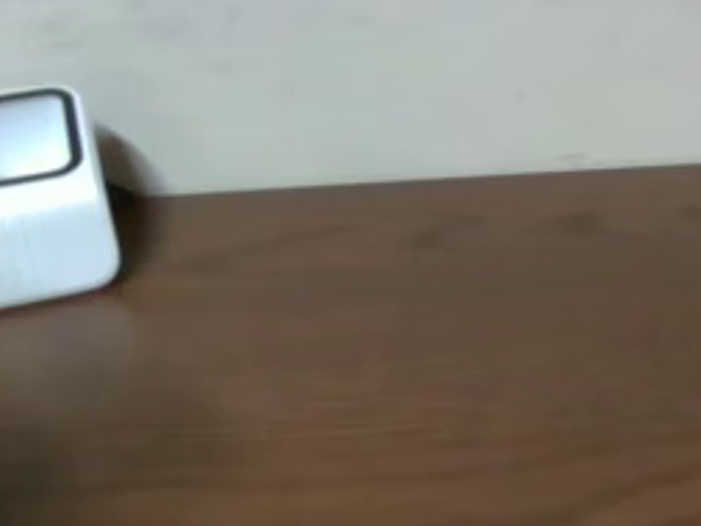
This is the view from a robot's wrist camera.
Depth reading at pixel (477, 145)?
58.5 centimeters.
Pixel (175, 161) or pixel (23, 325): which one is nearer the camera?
Pixel (23, 325).
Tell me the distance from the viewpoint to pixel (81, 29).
56.6 centimeters.
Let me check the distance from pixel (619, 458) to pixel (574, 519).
4.0 centimeters.
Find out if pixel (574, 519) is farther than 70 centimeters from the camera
No.
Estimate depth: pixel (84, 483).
37.6 centimeters.
